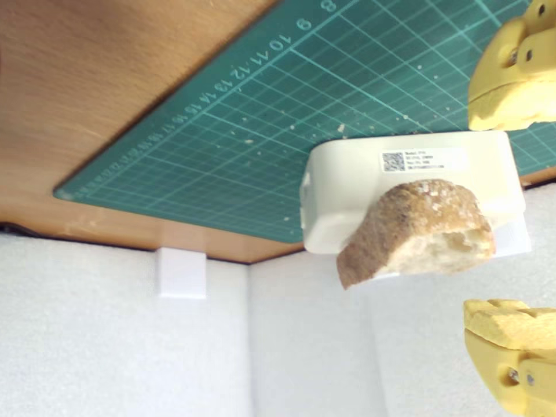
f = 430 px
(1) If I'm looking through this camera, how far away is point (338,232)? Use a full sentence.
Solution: Seen from the camera, point (338,232) lies at a depth of 12.9 inches.
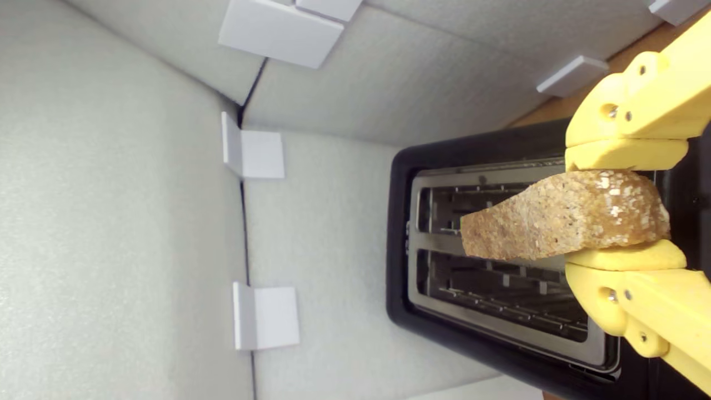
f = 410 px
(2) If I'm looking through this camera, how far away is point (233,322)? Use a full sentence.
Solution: Seen from the camera, point (233,322) lies at a depth of 18.6 inches.
